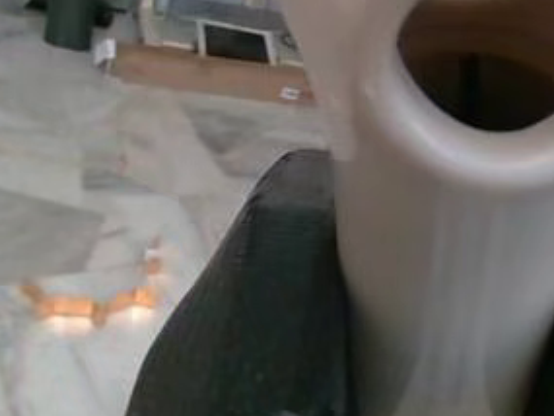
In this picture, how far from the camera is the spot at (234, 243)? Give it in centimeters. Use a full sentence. The spot at (234, 243) lies at roughly 7.4 cm from the camera.
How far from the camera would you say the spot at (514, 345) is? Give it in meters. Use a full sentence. The distance from the camera to the spot at (514, 345) is 0.068 m.
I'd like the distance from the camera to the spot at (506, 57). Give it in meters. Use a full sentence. Relative to the camera, the spot at (506, 57) sits at a depth of 0.060 m.
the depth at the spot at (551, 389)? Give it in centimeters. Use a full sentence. The distance from the camera to the spot at (551, 389) is 7.2 cm.
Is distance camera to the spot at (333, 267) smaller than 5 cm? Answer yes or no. No.
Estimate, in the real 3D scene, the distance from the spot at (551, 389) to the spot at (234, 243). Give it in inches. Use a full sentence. The direct distance between the spot at (551, 389) and the spot at (234, 243) works out to 1.3 in.
